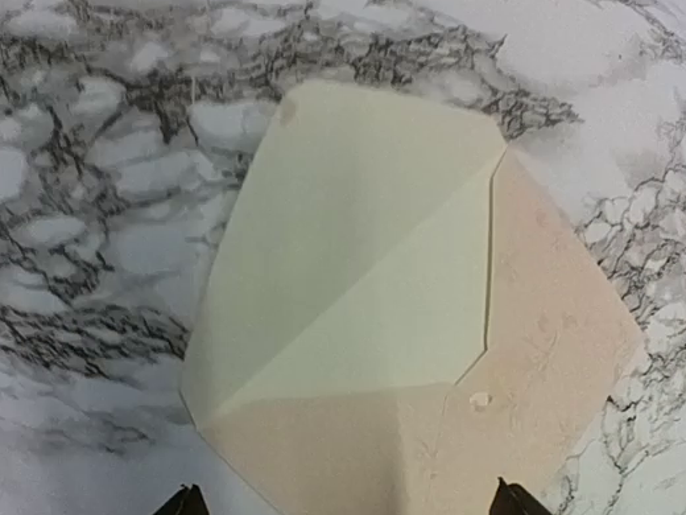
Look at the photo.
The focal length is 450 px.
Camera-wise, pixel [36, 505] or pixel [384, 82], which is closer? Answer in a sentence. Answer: Between pixel [36, 505] and pixel [384, 82], the one more in the foreground is pixel [36, 505].
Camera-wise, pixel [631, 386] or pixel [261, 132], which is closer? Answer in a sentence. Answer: Between pixel [631, 386] and pixel [261, 132], the one more in the foreground is pixel [261, 132].
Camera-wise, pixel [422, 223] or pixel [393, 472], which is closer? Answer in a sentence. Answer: Between pixel [422, 223] and pixel [393, 472], the one more in the foreground is pixel [393, 472].
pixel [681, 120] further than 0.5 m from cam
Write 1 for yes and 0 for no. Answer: 0
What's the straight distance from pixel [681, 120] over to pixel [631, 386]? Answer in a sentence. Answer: A straight line from pixel [681, 120] to pixel [631, 386] would be 0.193 m long.
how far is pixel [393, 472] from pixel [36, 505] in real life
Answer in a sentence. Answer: Taking depth into account, pixel [36, 505] and pixel [393, 472] are 0.120 m apart.
